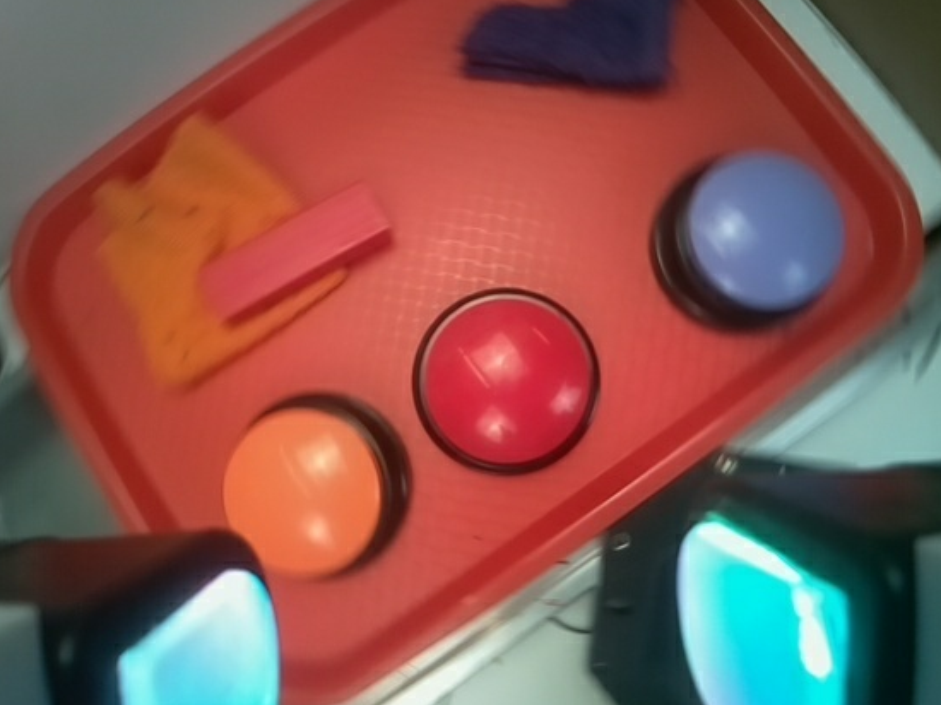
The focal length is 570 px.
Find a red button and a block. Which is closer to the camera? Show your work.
Red button: at (507, 379), depth ~ 24.5 cm
Block: at (296, 250), depth ~ 27.1 cm
Depths: 24.5 < 27.1
Closer to the camera: red button
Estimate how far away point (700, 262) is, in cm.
25.5
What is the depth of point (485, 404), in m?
0.246
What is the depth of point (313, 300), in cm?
28.6
